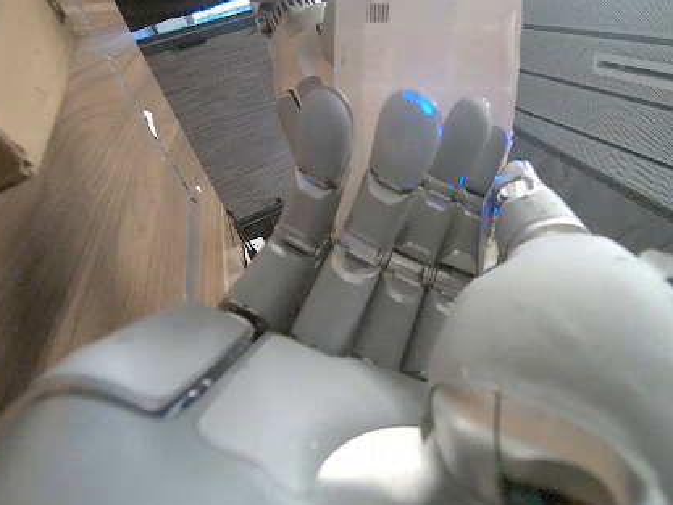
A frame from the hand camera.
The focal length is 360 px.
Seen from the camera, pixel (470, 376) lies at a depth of 5.6 cm.
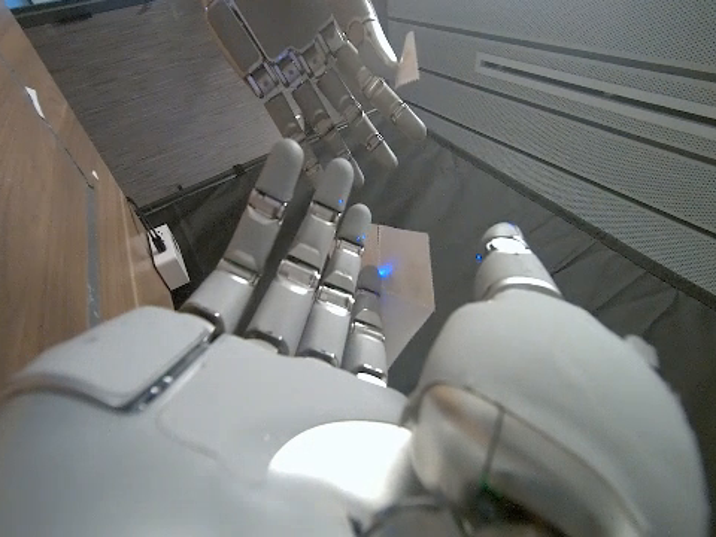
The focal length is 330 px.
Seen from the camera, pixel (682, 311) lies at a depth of 59.5 cm.
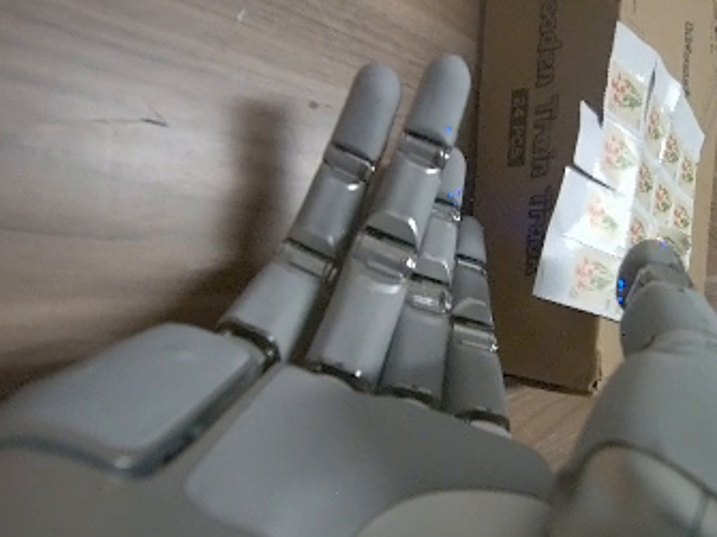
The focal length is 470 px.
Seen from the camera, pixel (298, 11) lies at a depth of 16.6 cm.
